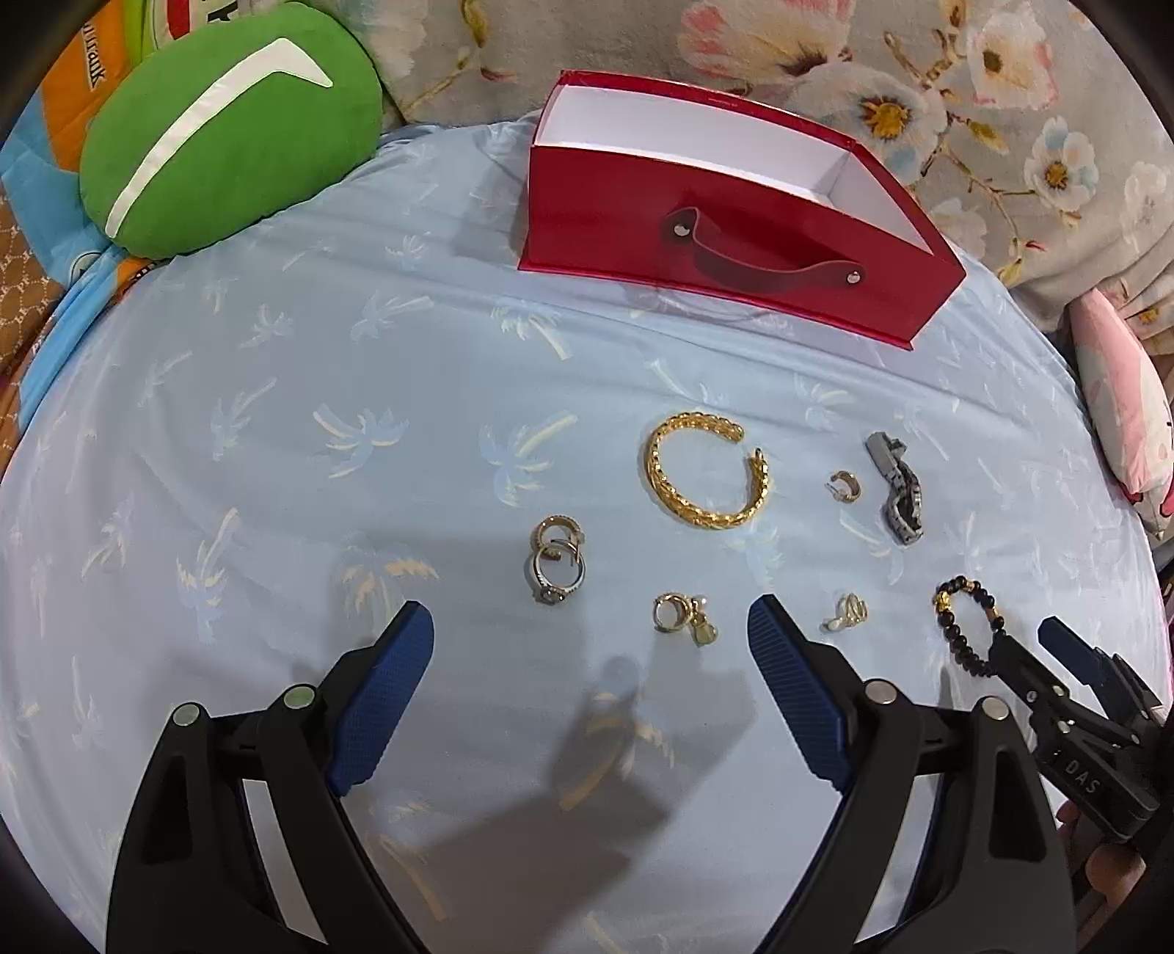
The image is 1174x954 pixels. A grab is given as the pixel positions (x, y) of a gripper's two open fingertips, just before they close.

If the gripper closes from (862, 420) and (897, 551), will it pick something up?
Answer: No

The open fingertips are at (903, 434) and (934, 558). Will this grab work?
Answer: No

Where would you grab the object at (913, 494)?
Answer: [[883, 427], [913, 555]]

